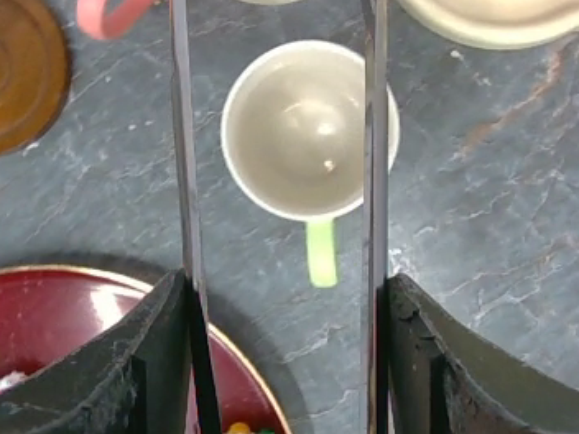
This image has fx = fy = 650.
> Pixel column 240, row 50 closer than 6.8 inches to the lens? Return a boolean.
False
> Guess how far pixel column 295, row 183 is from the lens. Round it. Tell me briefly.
15 inches from the camera.
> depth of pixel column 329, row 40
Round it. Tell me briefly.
Maybe 15 inches.
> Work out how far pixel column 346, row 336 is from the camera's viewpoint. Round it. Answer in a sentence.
It's 16 inches away.
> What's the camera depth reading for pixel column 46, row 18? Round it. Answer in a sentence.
Its depth is about 15 inches.
